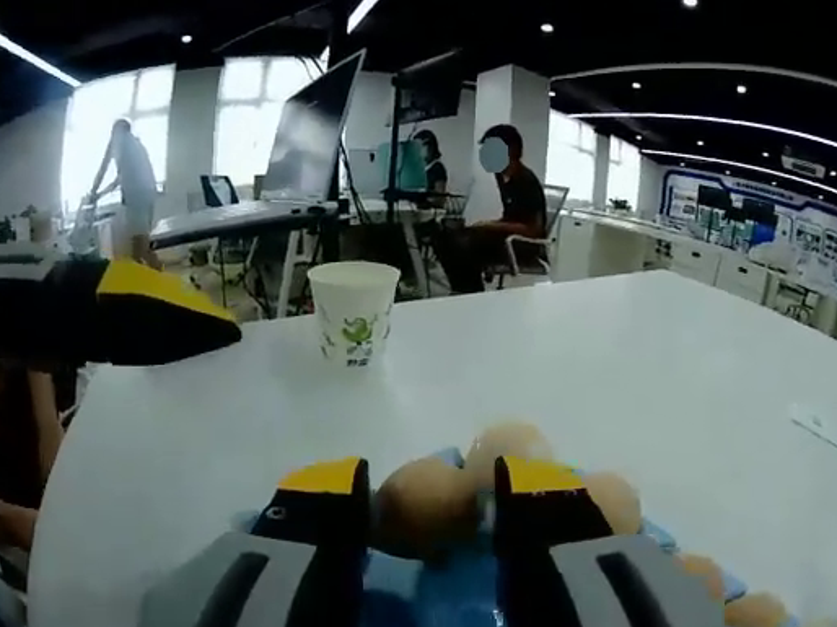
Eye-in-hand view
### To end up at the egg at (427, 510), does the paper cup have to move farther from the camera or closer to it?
Closer.

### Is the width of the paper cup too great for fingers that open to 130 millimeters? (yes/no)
No.

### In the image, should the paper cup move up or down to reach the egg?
Down.

